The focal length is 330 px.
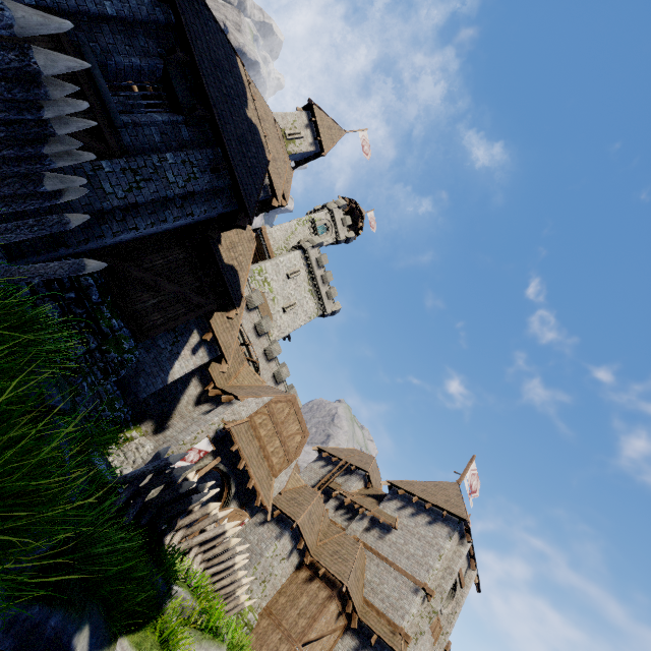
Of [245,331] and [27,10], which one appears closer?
[27,10]

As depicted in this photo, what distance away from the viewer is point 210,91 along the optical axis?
28.4 ft

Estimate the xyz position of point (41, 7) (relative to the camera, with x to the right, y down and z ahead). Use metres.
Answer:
(-5.64, -6.31, 6.46)

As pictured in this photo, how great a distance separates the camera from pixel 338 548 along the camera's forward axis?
21.7 metres

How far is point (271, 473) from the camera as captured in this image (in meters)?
18.6

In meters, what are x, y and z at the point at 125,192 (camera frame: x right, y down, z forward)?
(-4.65, -3.09, 7.58)

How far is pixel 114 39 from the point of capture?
7.42 metres

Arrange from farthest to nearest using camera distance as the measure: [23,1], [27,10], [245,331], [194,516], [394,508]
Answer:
[245,331]
[394,508]
[194,516]
[23,1]
[27,10]

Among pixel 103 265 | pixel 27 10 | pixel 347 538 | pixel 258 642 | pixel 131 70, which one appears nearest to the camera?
pixel 27 10

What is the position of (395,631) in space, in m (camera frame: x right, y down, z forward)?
(4.03, 17.67, 18.81)

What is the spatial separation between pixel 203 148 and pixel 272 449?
50.7ft

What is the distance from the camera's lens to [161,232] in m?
11.1

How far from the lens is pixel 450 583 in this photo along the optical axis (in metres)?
21.2

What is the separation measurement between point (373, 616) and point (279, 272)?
114 feet

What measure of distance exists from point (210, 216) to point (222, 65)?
171 inches

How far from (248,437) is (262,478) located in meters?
2.56

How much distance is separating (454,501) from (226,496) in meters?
18.2

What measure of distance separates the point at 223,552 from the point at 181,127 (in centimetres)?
1320

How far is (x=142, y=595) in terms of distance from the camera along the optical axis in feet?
21.6

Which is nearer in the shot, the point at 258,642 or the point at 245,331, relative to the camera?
the point at 258,642

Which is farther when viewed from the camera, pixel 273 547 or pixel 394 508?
pixel 394 508

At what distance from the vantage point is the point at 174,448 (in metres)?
14.8

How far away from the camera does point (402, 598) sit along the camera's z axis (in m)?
20.2
